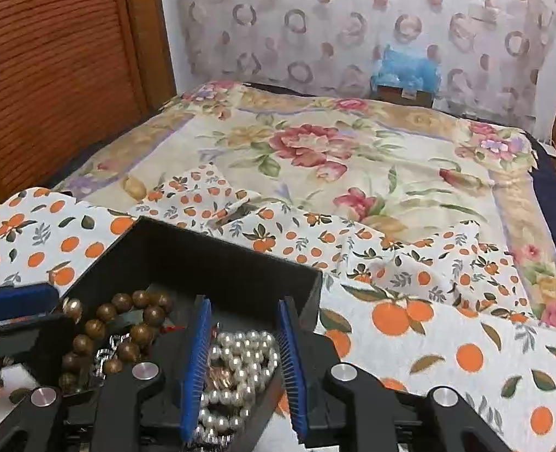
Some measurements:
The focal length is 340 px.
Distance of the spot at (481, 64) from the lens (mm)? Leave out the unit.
1442
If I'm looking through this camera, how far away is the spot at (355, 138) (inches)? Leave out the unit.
40.6
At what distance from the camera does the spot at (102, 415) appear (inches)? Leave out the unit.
2.3
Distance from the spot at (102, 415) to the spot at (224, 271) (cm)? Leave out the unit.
14.5
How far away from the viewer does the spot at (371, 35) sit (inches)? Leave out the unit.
63.6
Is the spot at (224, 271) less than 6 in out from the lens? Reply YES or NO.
NO.
